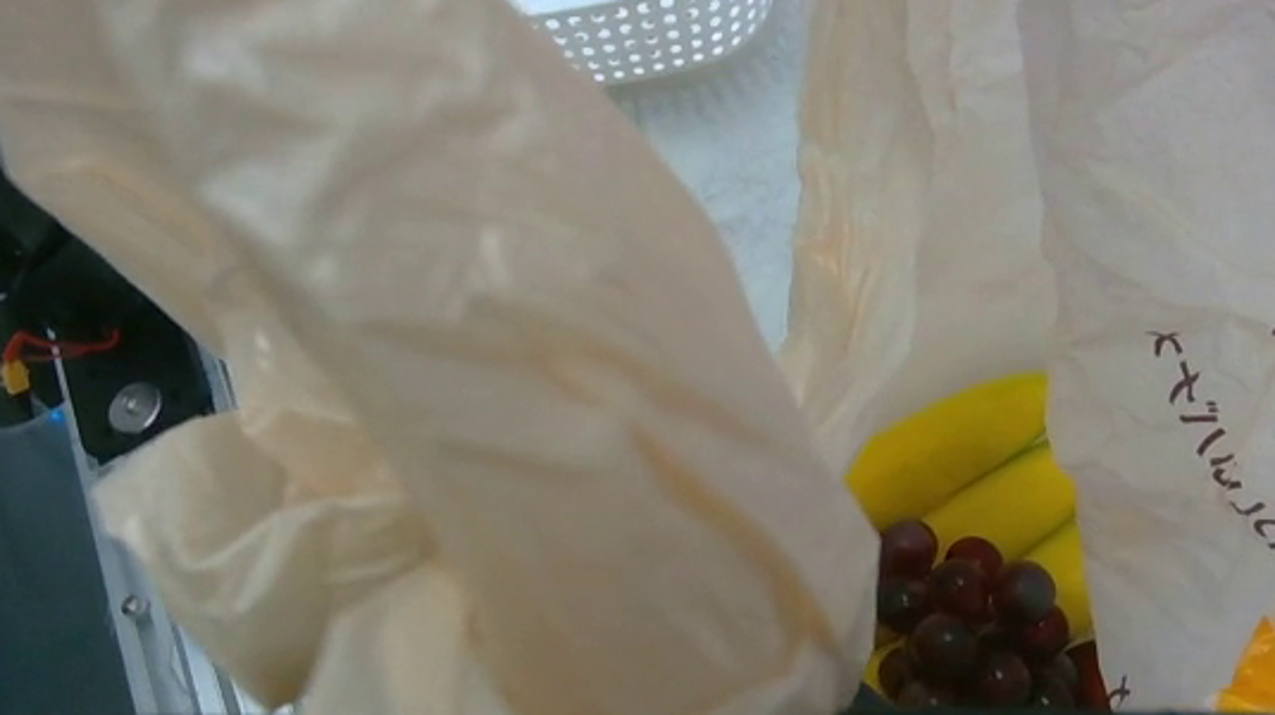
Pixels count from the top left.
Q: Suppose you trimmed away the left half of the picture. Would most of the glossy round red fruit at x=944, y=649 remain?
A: Yes.
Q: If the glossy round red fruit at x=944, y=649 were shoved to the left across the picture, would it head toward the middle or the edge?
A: The middle.
